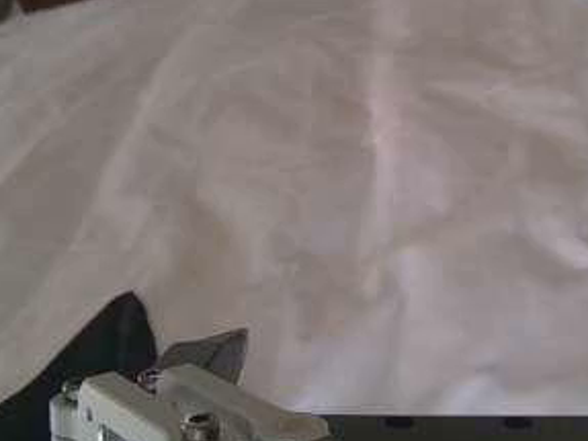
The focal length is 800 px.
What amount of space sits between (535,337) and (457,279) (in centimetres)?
6.9

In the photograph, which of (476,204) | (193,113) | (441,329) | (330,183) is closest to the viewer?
(441,329)

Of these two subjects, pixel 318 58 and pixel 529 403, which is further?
pixel 318 58

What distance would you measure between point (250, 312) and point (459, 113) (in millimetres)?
227

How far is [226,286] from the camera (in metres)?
0.56

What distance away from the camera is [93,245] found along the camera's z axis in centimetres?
68.4

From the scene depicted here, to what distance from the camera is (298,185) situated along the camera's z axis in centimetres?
63.4

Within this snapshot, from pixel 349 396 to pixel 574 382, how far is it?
0.397ft

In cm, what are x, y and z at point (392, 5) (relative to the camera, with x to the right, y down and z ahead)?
(11.2, -24.6, 89.6)

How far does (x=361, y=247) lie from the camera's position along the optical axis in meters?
0.54

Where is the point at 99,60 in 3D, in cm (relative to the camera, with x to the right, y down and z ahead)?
(-25.6, -21.4, 109.5)

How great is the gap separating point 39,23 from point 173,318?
1.00 metres

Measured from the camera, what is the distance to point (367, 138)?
0.65 m

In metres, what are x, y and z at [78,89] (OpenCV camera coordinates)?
(-0.261, -0.163, 1.017)

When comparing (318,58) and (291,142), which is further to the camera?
(318,58)

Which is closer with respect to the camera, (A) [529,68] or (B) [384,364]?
(B) [384,364]

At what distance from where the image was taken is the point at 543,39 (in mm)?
663

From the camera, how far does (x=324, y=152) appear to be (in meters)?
0.66

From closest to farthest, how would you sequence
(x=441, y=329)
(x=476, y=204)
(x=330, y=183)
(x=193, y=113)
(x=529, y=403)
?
1. (x=529, y=403)
2. (x=441, y=329)
3. (x=476, y=204)
4. (x=330, y=183)
5. (x=193, y=113)

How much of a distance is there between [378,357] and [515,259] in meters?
0.10

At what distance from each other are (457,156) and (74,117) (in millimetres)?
521

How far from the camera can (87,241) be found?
0.69 m

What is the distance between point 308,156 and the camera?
667mm
